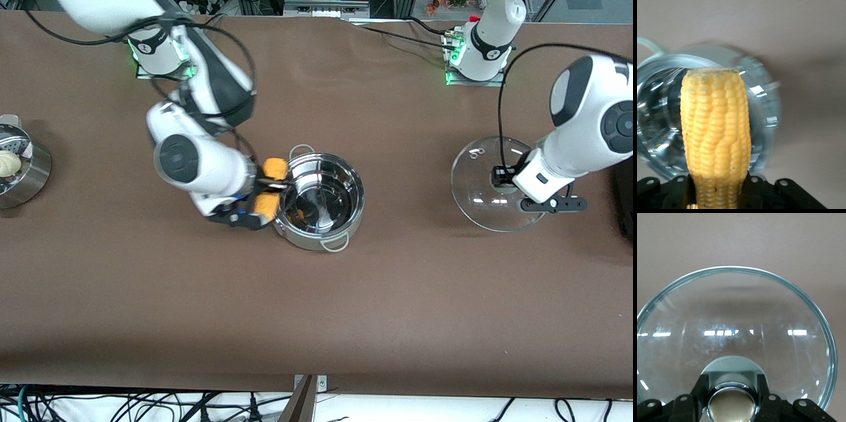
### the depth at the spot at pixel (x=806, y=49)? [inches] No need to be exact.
12 inches

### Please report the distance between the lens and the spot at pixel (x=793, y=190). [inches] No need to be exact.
4 inches

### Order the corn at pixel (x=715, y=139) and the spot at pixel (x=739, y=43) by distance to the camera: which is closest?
The corn at pixel (x=715, y=139)

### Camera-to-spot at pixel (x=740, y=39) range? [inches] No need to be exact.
12 inches

